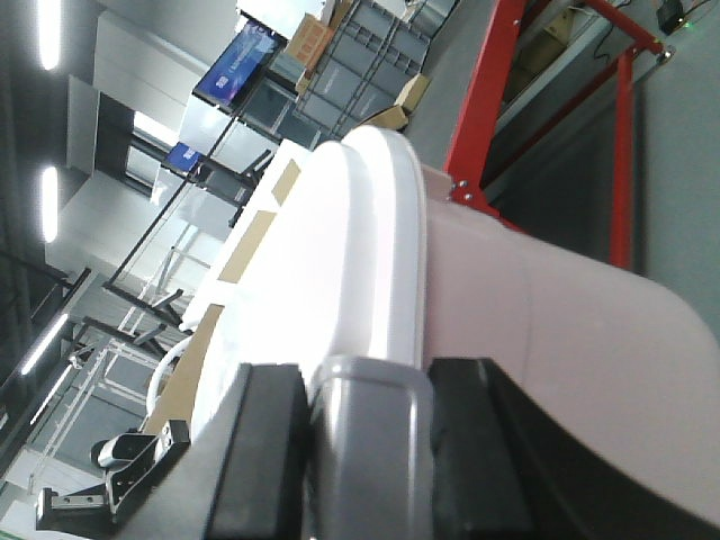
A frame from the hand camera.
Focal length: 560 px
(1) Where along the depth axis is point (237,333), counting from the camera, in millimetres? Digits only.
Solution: 276
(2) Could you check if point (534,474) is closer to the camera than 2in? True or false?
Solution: false
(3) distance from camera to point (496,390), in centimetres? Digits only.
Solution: 9.3
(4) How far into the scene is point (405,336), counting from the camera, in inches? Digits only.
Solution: 4.8
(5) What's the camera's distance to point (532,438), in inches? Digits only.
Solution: 3.2
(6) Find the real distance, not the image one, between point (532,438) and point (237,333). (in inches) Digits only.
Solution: 8.4
